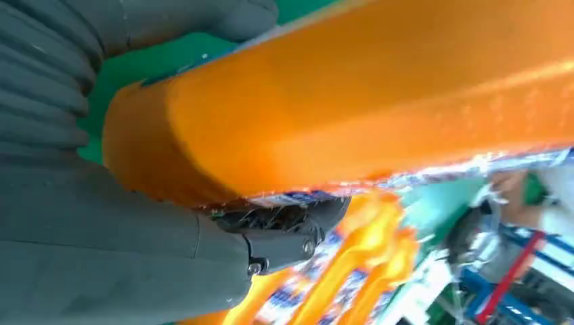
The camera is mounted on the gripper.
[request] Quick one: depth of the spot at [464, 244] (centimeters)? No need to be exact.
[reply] ~71 centimetres
